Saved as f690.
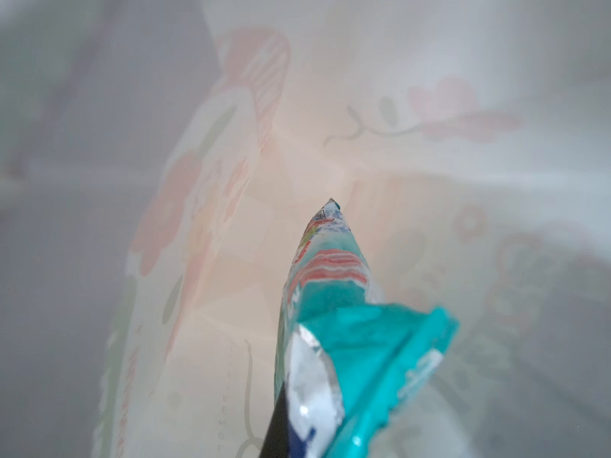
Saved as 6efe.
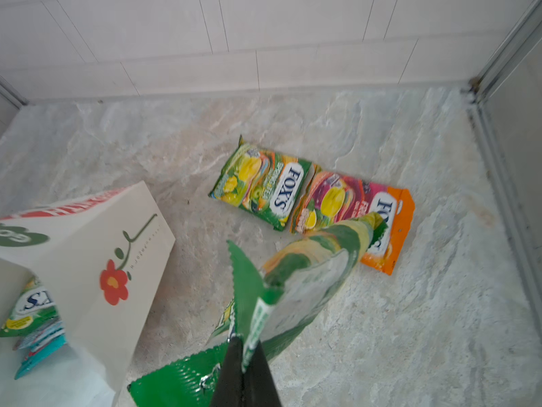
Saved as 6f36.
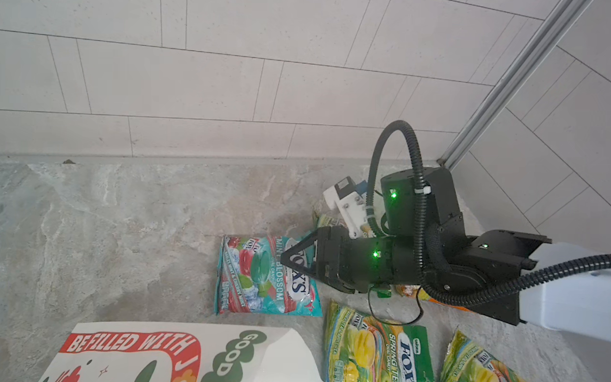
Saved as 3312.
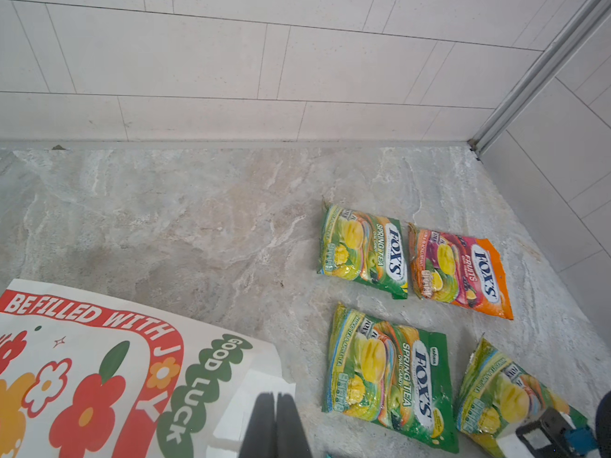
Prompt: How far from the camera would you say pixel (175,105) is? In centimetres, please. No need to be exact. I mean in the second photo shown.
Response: roughly 55 centimeters

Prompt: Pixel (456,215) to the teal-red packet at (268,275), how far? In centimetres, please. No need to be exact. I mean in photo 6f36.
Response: roughly 26 centimeters

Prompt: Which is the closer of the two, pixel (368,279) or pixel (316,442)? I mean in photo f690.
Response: pixel (316,442)

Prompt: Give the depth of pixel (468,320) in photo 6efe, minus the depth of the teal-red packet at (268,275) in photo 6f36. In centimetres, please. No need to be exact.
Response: -15 centimeters

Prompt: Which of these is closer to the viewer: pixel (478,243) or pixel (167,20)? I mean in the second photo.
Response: pixel (478,243)

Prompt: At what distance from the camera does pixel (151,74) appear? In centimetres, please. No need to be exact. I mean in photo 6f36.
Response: roughly 53 centimeters

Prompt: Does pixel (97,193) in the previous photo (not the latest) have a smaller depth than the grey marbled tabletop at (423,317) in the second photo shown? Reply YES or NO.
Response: NO

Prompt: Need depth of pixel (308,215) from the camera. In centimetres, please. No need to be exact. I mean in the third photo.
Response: roughly 63 centimeters

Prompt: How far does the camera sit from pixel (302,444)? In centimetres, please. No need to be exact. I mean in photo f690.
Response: roughly 6 centimeters

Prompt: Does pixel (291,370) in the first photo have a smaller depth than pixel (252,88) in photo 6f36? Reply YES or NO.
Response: YES

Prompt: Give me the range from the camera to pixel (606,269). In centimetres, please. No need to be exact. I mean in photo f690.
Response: roughly 15 centimeters

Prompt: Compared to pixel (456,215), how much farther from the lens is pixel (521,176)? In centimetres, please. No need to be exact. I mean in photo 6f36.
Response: roughly 42 centimeters

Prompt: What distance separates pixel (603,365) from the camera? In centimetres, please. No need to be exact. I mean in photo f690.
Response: roughly 14 centimeters

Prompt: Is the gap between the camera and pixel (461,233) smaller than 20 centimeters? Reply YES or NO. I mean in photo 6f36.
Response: NO

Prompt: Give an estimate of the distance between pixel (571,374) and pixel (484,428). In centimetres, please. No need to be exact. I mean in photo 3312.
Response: roughly 21 centimeters

